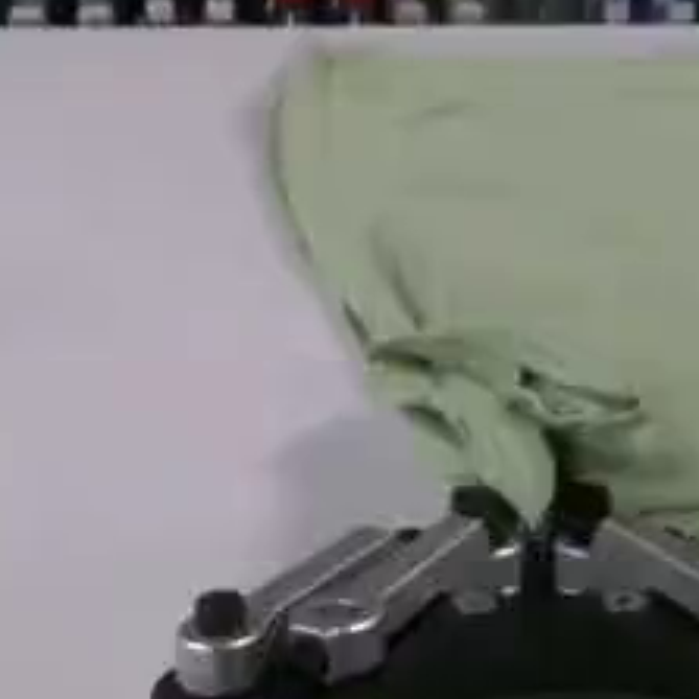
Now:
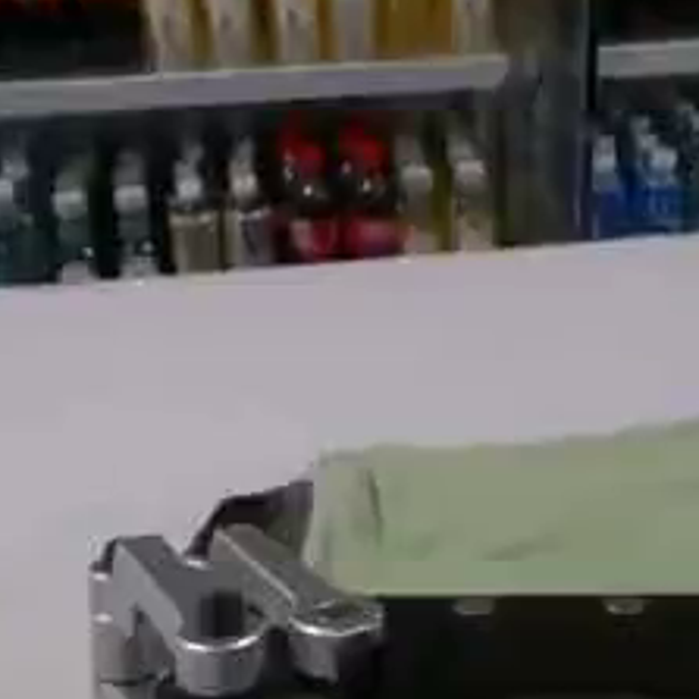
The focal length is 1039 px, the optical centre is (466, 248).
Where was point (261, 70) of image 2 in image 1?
out of view
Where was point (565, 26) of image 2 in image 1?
out of view
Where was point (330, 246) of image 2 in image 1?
hidden
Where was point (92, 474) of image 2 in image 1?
out of view
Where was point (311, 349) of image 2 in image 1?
[233, 111]
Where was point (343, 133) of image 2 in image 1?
out of view
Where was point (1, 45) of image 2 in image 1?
out of view
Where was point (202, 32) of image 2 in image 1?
out of view
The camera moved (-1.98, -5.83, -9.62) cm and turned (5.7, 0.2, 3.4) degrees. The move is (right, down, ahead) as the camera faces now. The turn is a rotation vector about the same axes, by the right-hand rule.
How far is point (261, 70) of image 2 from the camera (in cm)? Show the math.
In image 1: out of view, so can't triangulate
Depth ~ 124.2 cm
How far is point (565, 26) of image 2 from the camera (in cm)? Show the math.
In image 1: out of view, so can't triangulate
Depth ~ 119.9 cm
